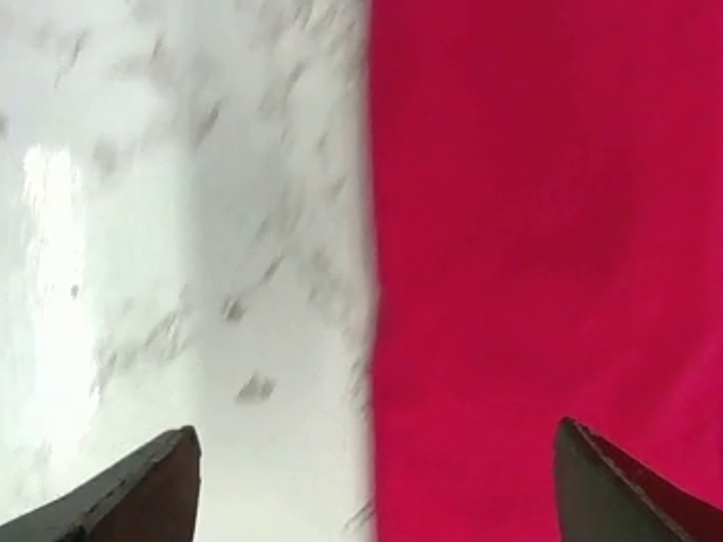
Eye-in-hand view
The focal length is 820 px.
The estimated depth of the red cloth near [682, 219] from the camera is 25 cm.
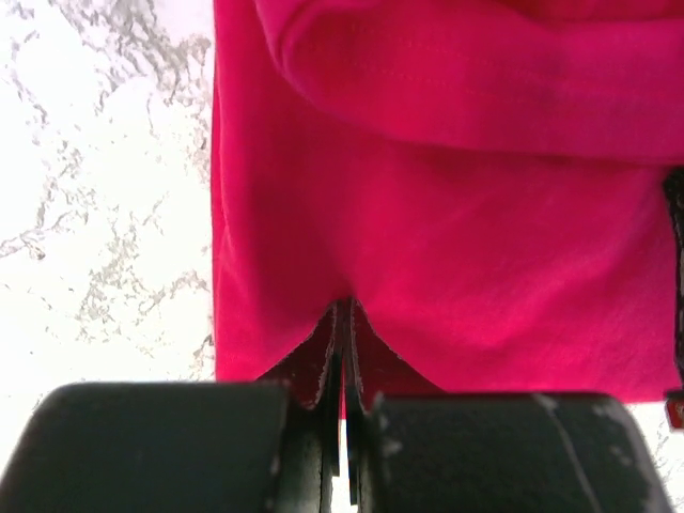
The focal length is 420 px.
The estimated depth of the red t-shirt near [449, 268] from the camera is 15 cm.
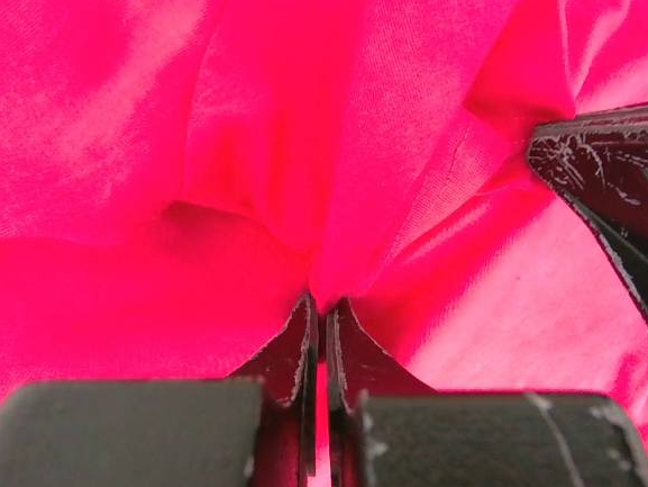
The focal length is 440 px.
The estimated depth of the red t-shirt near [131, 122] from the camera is 11 cm.
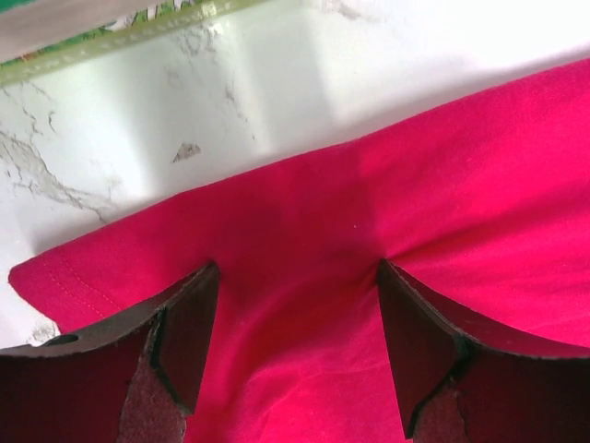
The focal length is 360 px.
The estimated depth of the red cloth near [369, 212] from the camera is 14 cm.
